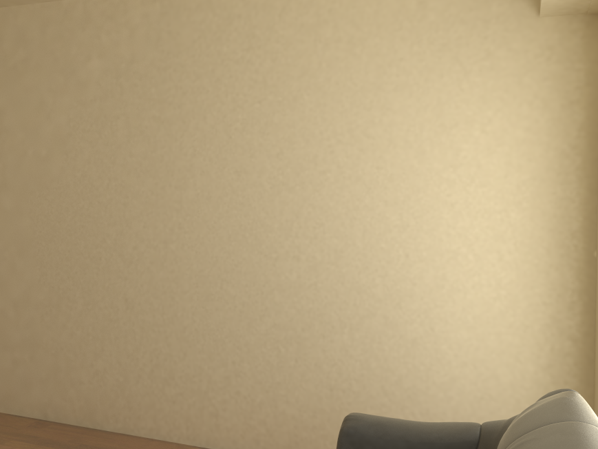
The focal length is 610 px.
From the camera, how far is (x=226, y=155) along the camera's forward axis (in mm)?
3910

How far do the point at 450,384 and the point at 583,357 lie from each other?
0.70 m

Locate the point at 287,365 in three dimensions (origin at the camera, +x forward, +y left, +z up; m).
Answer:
(3.73, 0.07, -0.85)

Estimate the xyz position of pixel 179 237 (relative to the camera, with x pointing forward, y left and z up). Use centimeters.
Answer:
(401, 79, -8)

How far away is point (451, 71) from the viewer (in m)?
3.44

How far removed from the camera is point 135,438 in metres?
4.03

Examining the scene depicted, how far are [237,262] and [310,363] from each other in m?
0.77

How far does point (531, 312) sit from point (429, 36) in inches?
64.8

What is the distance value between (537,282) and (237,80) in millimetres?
2172

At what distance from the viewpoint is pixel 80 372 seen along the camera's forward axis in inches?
167

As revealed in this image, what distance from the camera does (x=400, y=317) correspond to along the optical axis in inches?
138

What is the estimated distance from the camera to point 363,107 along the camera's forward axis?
361 cm

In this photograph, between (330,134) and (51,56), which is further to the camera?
(51,56)

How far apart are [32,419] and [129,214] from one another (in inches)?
63.8

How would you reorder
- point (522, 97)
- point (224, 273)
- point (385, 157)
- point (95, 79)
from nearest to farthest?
point (522, 97)
point (385, 157)
point (224, 273)
point (95, 79)

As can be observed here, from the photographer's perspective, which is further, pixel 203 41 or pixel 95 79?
pixel 95 79

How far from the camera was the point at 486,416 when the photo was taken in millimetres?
3336

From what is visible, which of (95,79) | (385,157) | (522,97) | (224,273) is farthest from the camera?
(95,79)

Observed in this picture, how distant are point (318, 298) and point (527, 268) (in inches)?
46.9

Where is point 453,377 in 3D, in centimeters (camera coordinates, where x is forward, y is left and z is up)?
(340, -86, -85)

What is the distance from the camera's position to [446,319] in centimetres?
342

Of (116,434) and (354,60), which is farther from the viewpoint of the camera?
(116,434)

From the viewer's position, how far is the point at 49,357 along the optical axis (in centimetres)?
434
